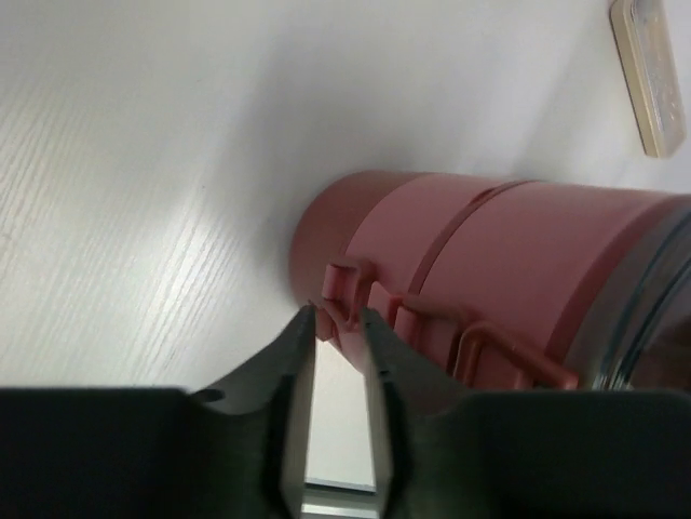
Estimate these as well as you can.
**How far away from the viewer does the spot at x=167, y=62 sit? Report lengths in cm. Roughly is fine.**
Approx. 26cm.

**The spot at x=538, y=364 — depth? Report lengths in cm. Roughly is fine.**
Approx. 12cm.

**From this vantage point, how far off is the spot at x=570, y=58? Report lengths in cm. Roughly is fine.**
Approx. 42cm.

**What's the distance to the spot at x=171, y=266 from the camera position? Report lengths in cm. Roughly is fine.**
Approx. 29cm.

**Give the depth of the spot at x=329, y=347 relative to the camera. Report lengths in cm. Roughly is fine.**
Approx. 10cm.

